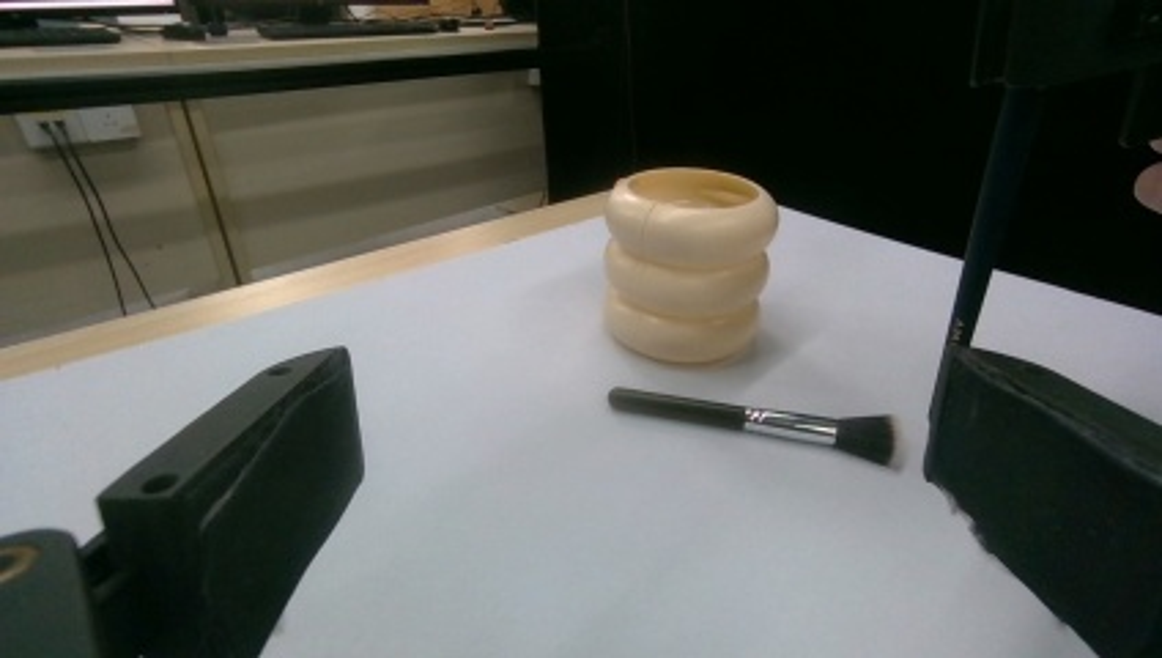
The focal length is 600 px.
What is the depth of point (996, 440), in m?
0.076
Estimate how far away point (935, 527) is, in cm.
26.1
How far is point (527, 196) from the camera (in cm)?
193.5
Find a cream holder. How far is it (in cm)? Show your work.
Position in the image: (691, 264)
Endpoints: (607, 265), (768, 265)
Size in pixels = 768 − 607 = 161 px
Actual size ≈ 9.6 cm
Depth = focal length × actual size ÷ size in pixels = 600 × 9.6 ÷ 161 = 35.8 cm
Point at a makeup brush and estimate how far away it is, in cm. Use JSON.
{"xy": [760, 420], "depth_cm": 31.1}
